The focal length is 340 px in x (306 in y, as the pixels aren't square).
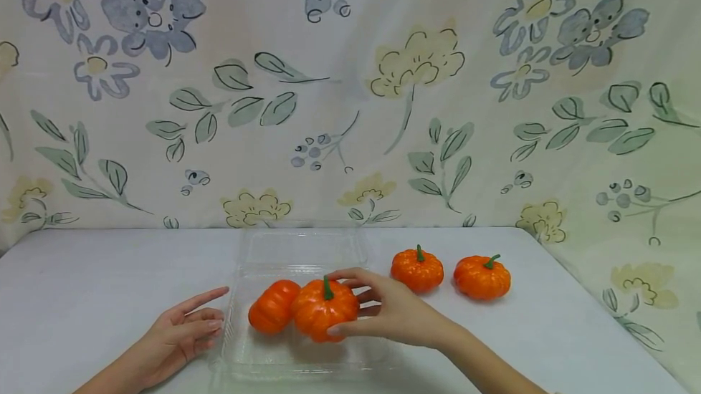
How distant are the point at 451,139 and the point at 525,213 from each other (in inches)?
11.11

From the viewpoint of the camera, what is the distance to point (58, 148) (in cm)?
48.6

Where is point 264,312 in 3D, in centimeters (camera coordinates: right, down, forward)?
(-10.9, 16.4, 41.1)

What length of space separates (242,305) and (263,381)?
5.35 inches

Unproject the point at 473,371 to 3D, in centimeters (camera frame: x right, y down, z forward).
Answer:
(11.8, 18.7, 32.8)

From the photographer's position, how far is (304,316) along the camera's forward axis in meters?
0.375

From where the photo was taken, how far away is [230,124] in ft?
1.734

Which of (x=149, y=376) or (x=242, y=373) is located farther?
(x=242, y=373)

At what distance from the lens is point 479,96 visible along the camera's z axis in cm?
57.0

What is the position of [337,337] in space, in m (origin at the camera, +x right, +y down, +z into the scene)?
(-0.014, 0.176, 0.370)

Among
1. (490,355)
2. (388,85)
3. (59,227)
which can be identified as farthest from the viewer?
(59,227)

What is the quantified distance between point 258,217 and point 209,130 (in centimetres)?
20.8

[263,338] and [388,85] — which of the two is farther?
[388,85]

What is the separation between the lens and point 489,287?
535 mm

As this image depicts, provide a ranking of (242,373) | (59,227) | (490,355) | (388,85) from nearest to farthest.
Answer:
(490,355) < (242,373) < (388,85) < (59,227)

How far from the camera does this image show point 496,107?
1.926 ft

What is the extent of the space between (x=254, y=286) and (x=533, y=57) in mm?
582

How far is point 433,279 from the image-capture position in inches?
21.15

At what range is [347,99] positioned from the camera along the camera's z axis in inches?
20.71

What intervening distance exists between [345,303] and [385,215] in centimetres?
31.9

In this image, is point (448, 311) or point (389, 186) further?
point (389, 186)

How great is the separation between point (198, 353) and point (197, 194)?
0.317 m

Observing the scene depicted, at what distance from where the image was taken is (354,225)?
2.252 feet
